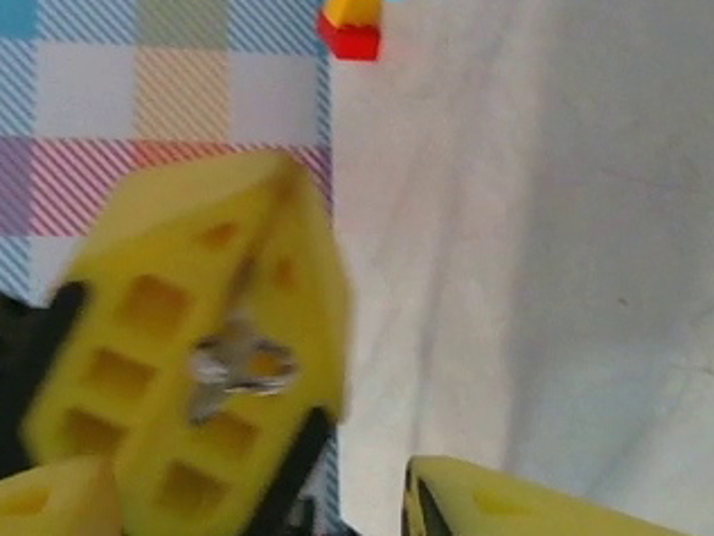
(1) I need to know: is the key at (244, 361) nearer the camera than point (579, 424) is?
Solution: yep
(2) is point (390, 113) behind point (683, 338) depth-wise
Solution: yep
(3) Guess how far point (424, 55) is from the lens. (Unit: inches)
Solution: About 22.6 in.
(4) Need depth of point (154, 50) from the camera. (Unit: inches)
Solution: Point (154, 50) sits about 30.7 in away.
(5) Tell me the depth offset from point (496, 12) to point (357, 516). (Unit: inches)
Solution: Estimated 8.6 in.
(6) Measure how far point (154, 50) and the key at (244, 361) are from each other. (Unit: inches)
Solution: 27.4 in or so.
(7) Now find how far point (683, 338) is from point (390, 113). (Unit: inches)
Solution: Around 12.4 in.
